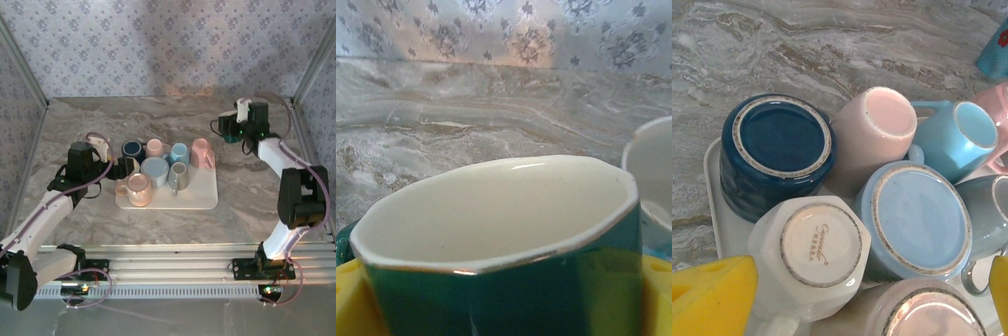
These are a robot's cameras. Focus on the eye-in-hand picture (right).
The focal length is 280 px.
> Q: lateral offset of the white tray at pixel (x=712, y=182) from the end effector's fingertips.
It comes to 14 cm to the left.
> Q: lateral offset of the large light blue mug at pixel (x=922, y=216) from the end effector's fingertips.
It comes to 4 cm to the right.
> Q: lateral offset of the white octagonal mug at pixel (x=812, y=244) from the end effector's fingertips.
It comes to 3 cm to the left.
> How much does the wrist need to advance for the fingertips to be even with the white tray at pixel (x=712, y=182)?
Close to 14 cm.
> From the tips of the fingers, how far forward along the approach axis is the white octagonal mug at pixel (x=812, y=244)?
Roughly 5 cm.
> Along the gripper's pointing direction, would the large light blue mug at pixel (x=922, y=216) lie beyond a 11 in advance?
no
